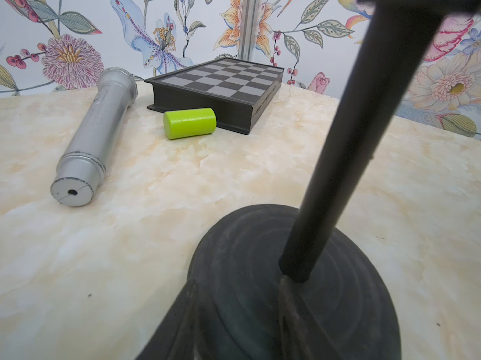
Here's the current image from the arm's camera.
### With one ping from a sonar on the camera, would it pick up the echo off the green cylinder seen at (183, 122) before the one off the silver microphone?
no

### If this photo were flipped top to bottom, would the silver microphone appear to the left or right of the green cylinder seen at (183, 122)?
left

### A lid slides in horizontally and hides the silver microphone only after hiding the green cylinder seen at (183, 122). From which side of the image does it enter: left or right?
right

